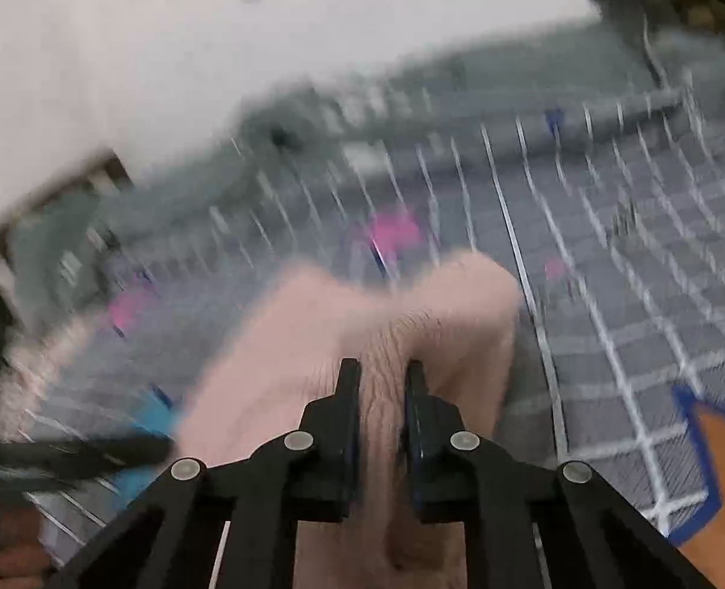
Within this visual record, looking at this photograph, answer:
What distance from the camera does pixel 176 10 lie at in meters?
0.708

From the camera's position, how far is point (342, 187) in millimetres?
485

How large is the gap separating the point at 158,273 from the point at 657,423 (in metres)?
0.706

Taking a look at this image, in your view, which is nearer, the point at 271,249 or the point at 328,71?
the point at 271,249

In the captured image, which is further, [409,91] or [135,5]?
[135,5]

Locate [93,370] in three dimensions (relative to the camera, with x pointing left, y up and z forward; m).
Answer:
(0.409, -0.119, 0.441)

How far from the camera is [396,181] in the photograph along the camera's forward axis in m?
0.458

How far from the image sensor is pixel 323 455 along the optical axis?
0.081 m

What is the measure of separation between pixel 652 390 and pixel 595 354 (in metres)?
0.046

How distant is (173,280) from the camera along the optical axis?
60.0 cm

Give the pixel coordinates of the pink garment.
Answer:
(435, 312)

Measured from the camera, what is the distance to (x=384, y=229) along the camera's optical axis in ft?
1.474

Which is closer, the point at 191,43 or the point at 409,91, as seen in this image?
the point at 409,91

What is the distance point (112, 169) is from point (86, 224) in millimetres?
448

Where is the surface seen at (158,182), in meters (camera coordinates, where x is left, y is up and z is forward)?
(0.477, 0.253, 0.733)

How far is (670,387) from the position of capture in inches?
5.53

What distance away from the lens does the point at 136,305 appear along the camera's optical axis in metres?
0.576

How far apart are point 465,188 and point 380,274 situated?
0.567ft
